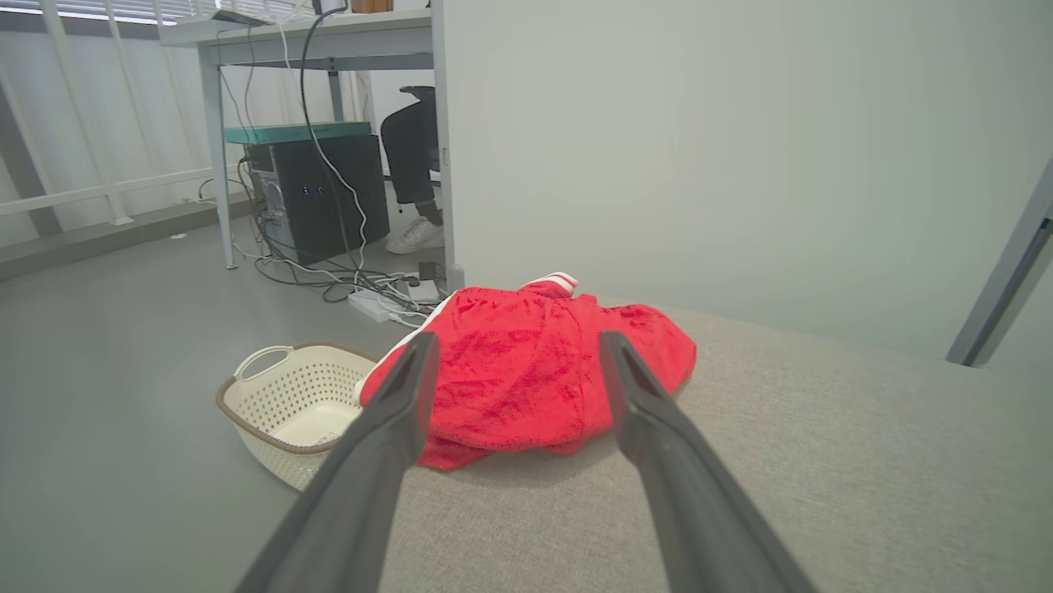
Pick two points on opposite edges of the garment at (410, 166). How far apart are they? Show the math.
Physical span ≈ 33.6 cm
Endpoints: (407, 106), (413, 202)
Span in the image = √((413 - 407)² + (202 - 106)²) = 96 px
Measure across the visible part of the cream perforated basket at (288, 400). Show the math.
Physical span ≈ 23.2 cm
Endpoints: (251, 452), (330, 344)
Span in the image = √((330 - 251)² + (452 - 344)²) = 134 px
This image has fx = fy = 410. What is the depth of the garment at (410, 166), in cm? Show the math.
Distance = focal length × physical span / span in the image = 410 × 33.6 / 96 = 143.5 cm
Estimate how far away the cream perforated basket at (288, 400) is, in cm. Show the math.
Distance = focal length × physical span / span in the image = 410 × 23.2 / 134 = 71.0 cm
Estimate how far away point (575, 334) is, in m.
0.29
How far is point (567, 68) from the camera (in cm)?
70.9
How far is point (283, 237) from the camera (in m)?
1.42
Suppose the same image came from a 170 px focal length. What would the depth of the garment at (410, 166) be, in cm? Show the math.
Distance = focal length × physical span / span in the image = 170 × 33.6 / 96 = 59.5 cm
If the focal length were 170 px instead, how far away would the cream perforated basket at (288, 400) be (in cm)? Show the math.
Distance = focal length × physical span / span in the image = 170 × 23.2 / 134 = 29.4 cm
